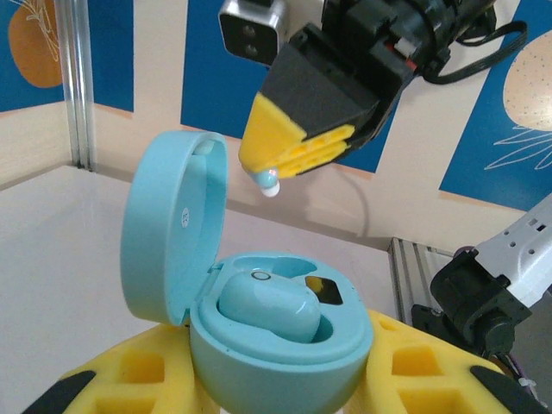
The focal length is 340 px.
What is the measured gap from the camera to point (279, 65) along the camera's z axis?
0.177 metres

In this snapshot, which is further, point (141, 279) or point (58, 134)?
point (58, 134)

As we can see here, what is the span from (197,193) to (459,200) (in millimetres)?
675

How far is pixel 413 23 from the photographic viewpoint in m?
0.179

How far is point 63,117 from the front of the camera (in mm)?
730

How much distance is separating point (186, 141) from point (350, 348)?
51mm

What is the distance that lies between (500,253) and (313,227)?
1.404 feet

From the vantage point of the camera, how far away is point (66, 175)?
69.4 cm

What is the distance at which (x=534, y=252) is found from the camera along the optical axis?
328mm

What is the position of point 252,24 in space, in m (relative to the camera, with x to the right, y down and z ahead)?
(-0.015, -0.114, 0.212)

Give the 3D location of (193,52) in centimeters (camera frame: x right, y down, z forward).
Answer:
(-16.2, -29.7, 65.5)

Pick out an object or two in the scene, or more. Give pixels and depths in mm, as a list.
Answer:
- seated cyan earbud (269,313): 65 mm

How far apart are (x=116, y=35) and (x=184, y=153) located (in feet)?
2.491

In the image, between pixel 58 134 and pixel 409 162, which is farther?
pixel 58 134

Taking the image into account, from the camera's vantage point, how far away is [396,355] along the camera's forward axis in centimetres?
6.9

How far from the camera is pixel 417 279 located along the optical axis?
1.937ft

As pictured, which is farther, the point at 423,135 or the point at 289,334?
the point at 423,135

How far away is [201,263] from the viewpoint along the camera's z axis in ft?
0.307
